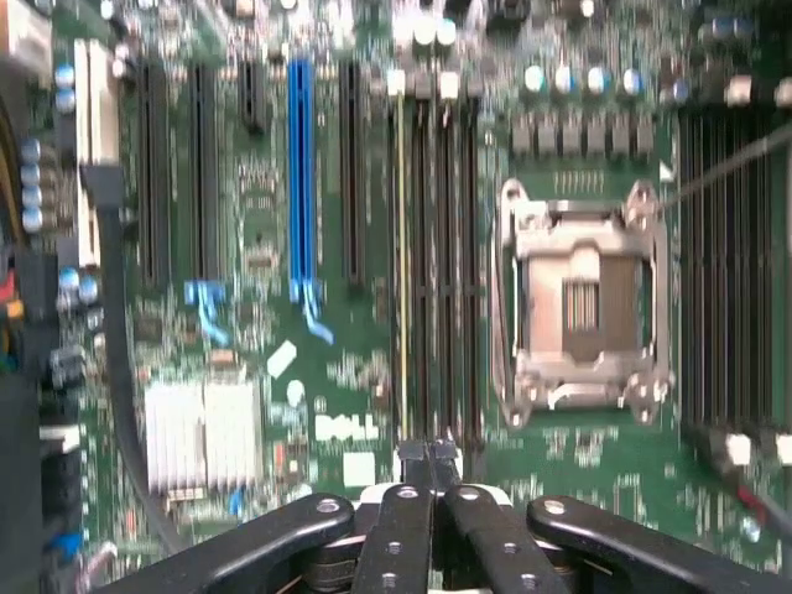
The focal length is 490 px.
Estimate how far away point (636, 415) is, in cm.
20.6
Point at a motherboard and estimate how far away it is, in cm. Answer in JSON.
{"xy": [405, 234], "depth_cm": 20.2}
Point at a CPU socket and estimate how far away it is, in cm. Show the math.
Position in the image: (578, 340)
Endpoints: (578, 202), (582, 407)
Apparent span = sqrt((582 - 578)^2 + (407 - 202)^2) = 205 px
Actual span ≈ 8.5 cm
Depth = focal length * actual span / apparent span = 490 * 8.5 / 205 = 20.3 cm
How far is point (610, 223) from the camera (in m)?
0.201
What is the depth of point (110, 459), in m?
0.203
